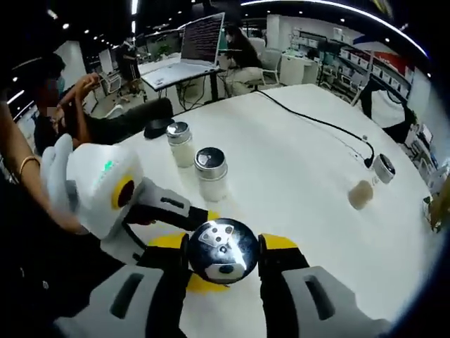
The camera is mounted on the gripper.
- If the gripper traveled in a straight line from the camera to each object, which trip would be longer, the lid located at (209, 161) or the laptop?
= the laptop
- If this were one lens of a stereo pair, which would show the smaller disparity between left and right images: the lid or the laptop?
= the laptop
